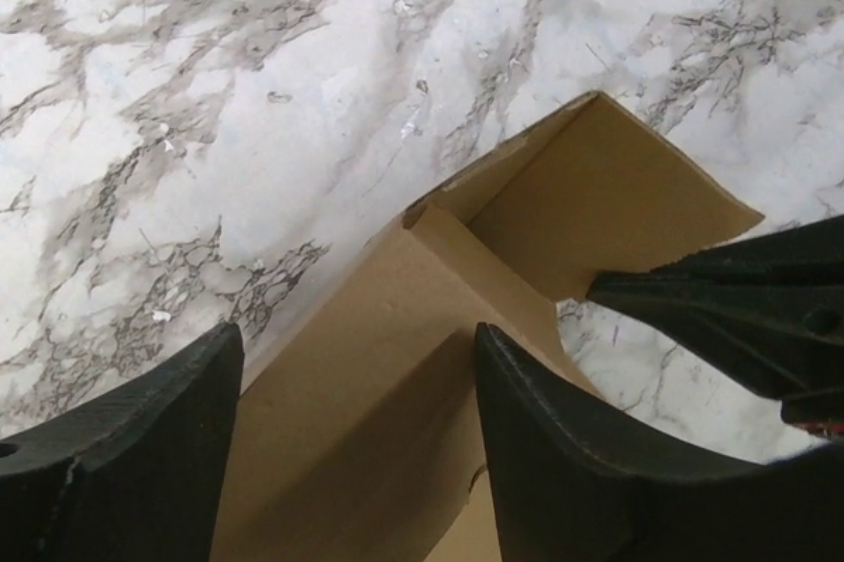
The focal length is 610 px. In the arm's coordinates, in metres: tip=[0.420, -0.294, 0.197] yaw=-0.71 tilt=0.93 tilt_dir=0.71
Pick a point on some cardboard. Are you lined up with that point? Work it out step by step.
Cardboard: pixel (352, 511)
Where the gripper would land if lowered vertically: (356, 336)
Offset right in the picture ≈ -0.001 m
Offset up in the picture ≈ -0.042 m
Picture right, in the arm's axes = (cos(yaw), sin(yaw)) = (cos(-0.71), sin(-0.71)) = (0.758, -0.652)
Picture up, in the arm's axes = (-sin(yaw), cos(yaw)) = (0.652, 0.758)
Move = offset right × picture right + offset up × picture up = -0.001 × (0.758, -0.652) + (-0.042) × (0.652, 0.758) = (-0.028, -0.031) m
New position = tip + move = (0.420, -0.294) + (-0.028, -0.031) = (0.392, -0.325) m
Distance to move = √((-0.028)² + (-0.031)²) = 0.042 m
Lined up (within 0.02 m)? 0.042 ≥ 0.02, so no
